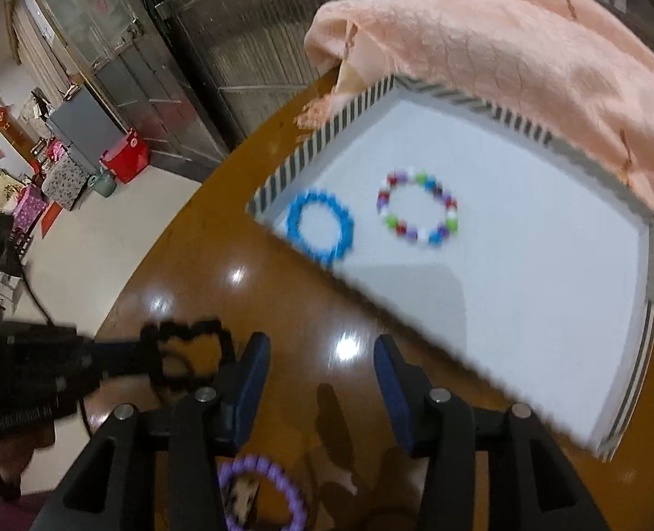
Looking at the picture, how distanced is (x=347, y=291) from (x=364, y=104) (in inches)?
7.40

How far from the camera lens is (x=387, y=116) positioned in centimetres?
27.2

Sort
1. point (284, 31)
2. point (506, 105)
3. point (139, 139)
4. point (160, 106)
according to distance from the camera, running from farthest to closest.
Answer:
point (139, 139), point (160, 106), point (284, 31), point (506, 105)

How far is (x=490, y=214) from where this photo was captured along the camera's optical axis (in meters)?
0.198

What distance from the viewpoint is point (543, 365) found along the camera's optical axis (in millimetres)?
142

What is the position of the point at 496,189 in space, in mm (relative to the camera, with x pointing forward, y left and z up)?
(206, -147, 65)

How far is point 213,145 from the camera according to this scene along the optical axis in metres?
1.301

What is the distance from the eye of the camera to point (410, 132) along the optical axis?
254 mm

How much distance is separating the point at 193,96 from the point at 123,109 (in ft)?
4.738

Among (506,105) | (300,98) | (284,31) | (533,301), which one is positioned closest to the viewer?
(533,301)

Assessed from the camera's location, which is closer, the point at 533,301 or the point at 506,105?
the point at 533,301

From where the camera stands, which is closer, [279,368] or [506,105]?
[279,368]

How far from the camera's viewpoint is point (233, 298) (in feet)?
0.727

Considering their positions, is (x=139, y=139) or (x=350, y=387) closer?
(x=350, y=387)

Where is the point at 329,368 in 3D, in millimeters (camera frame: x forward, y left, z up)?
(180, -2, -69)

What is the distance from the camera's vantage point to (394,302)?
188 millimetres

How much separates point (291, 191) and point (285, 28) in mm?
712

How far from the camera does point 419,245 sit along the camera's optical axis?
20.2 cm

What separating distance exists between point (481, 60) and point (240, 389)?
33.6cm

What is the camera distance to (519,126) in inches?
7.91

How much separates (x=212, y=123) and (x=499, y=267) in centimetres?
136.1

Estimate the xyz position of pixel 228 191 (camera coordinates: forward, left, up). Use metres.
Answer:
(0.283, 0.106, 0.079)

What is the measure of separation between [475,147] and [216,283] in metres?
0.273
